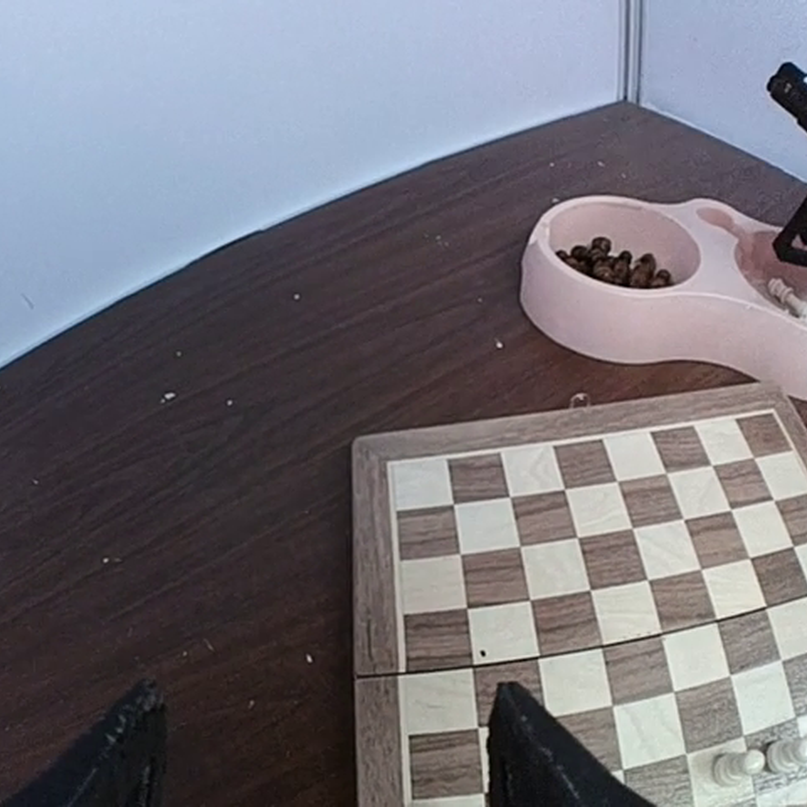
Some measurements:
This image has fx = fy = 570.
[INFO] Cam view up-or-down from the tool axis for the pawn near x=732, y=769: Down
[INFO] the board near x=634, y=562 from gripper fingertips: 217 mm
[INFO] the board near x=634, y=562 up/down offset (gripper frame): Down 79 mm
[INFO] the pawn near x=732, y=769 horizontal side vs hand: Right
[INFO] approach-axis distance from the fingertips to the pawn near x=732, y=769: 27 mm
